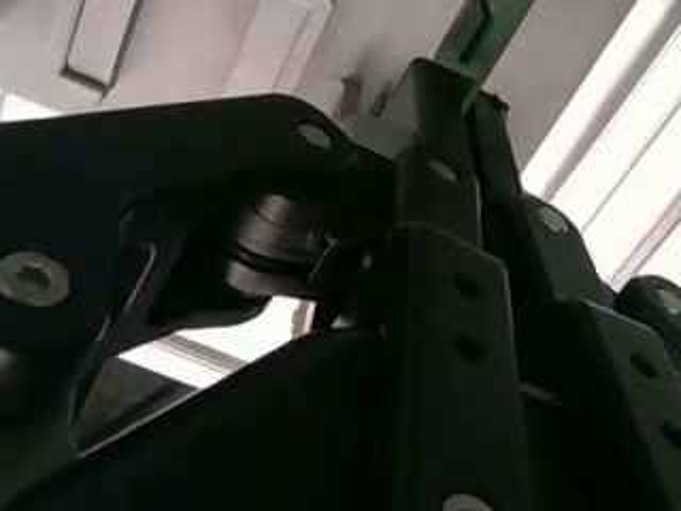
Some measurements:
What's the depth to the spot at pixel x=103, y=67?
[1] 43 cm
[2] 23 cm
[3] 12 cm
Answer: 2
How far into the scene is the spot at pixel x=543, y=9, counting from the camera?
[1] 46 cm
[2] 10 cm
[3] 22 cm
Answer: 3
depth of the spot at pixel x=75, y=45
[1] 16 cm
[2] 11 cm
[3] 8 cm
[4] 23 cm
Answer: 4
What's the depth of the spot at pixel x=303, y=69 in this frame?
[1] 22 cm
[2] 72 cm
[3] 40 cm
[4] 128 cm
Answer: 1
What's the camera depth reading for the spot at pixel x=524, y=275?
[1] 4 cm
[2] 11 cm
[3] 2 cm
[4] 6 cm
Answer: 2
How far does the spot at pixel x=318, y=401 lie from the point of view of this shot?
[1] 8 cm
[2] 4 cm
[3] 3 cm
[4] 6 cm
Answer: 1
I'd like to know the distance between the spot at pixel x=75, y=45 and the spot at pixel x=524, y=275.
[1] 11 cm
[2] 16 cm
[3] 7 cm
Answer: 2
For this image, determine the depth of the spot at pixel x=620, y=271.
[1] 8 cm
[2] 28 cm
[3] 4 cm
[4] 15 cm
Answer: 2
